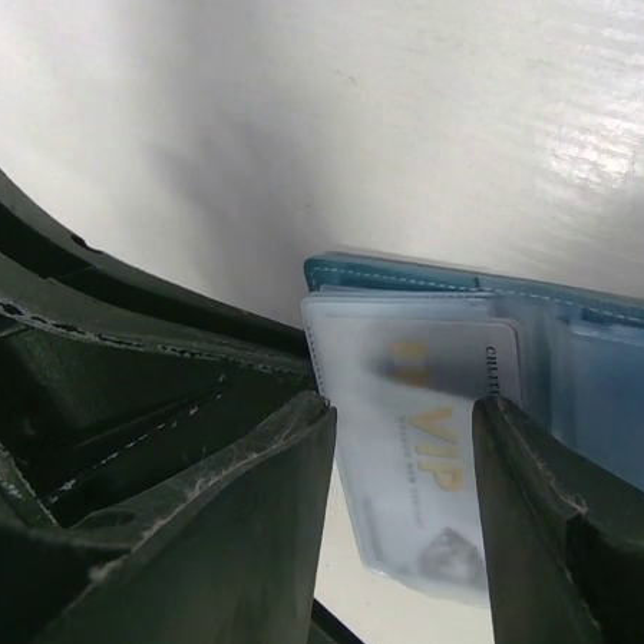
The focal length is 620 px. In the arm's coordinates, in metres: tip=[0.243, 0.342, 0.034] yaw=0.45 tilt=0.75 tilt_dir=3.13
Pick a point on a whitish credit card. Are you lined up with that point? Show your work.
Whitish credit card: at (406, 370)
Spot straight below the gripper: (423, 389)
Gap right in the image: about -0.005 m
Gap up in the image: about 0.004 m
Image right, in the arm's axes = (cos(yaw), sin(yaw)) = (cos(0.45), sin(0.45)) = (0.900, 0.435)
Image up, in the arm's axes = (-sin(yaw), cos(yaw)) = (-0.435, 0.900)
Move = gap right * image right + gap up * image up = -0.005 * (0.900, 0.435) + 0.004 * (-0.435, 0.900) = (-0.006, 0.001) m
Goal = tip + move = (0.243, 0.342) + (-0.006, 0.001) = (0.237, 0.343) m
Length of the move = sqrt((-0.006)^2 + 0.001^2) = 0.006 m
Lined up (within 0.02 m)? 0.006 < 0.02, so yes
